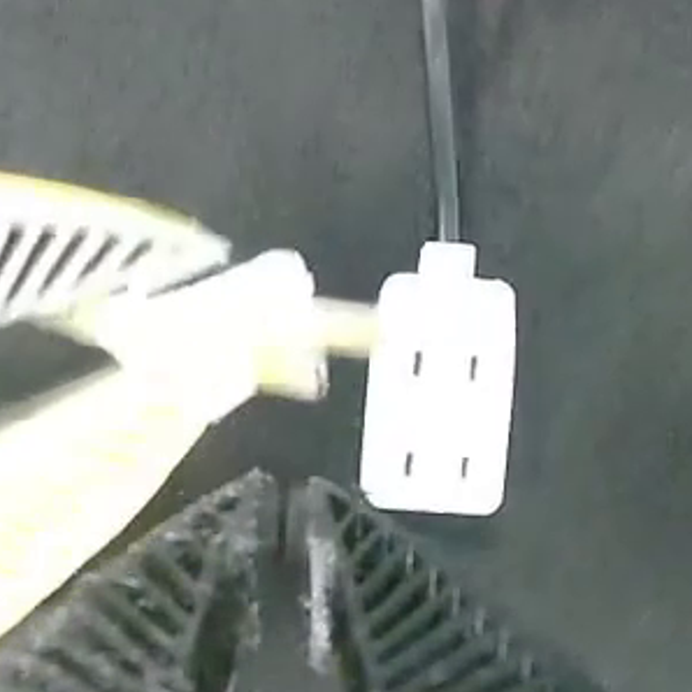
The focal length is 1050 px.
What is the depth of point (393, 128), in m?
0.233
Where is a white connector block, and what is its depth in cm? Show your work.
Location: (440, 405)
Endpoints: (429, 511), (454, 245)
Size in pixels = √((454 − 429)² + (511 − 245)²) = 267 px
Real size ≈ 5.7 cm
Depth = focal length × real size / size in pixels = 1050 × 5.7 / 267 = 22.4 cm
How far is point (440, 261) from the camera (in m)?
0.223
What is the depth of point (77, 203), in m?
0.131
